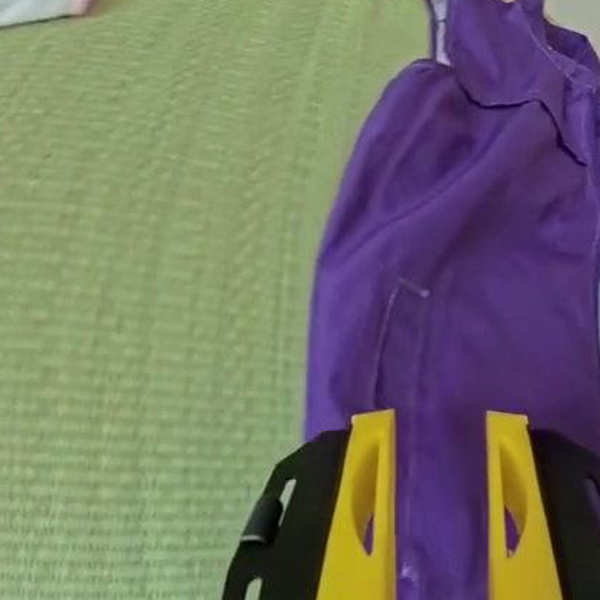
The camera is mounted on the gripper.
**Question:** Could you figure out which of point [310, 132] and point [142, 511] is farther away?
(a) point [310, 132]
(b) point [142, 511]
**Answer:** a

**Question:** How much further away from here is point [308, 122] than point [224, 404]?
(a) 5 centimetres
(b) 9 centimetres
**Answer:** b

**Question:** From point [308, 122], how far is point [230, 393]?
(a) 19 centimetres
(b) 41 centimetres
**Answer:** a

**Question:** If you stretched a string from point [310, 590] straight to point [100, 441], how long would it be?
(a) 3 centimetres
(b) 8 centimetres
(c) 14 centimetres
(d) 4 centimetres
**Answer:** c

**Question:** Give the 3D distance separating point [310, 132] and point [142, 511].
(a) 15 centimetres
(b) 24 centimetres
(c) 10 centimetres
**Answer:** b

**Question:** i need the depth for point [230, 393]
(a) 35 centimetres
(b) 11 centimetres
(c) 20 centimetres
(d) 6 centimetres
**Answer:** c

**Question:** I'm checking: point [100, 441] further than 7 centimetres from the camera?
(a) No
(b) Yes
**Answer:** b

